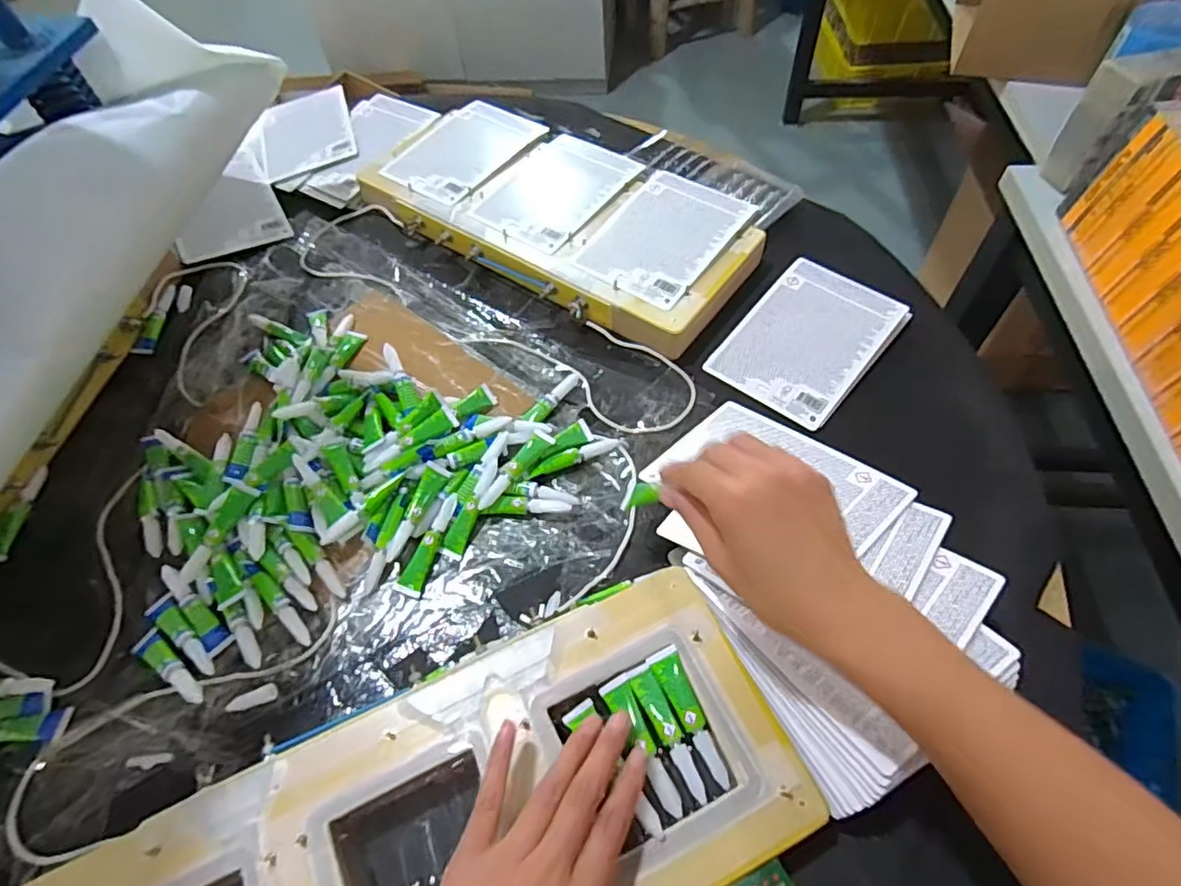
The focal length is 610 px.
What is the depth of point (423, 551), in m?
0.47
